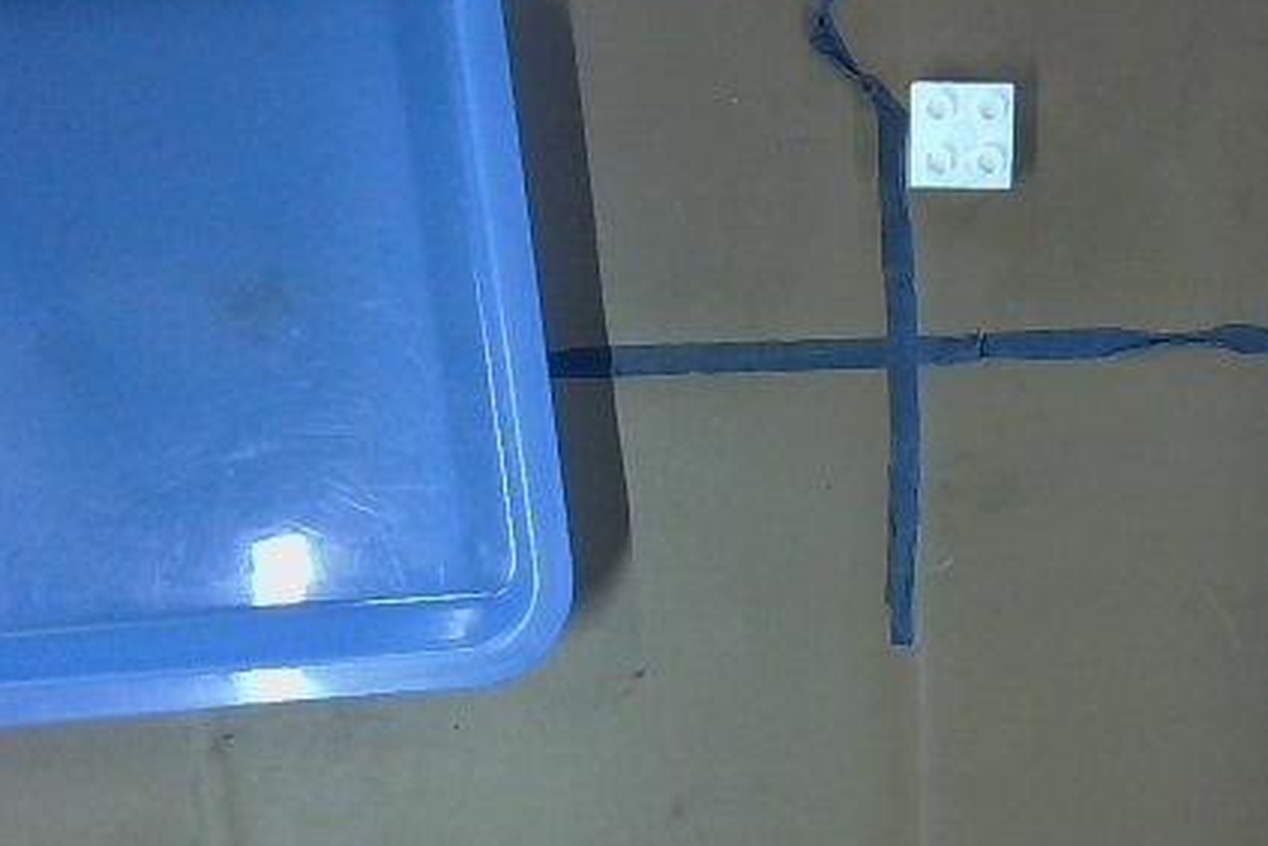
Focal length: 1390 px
The white block is roughly thirty-two millimetres across.
The blue tray has a depth from the camera of four hundred sixty-seven millimetres.
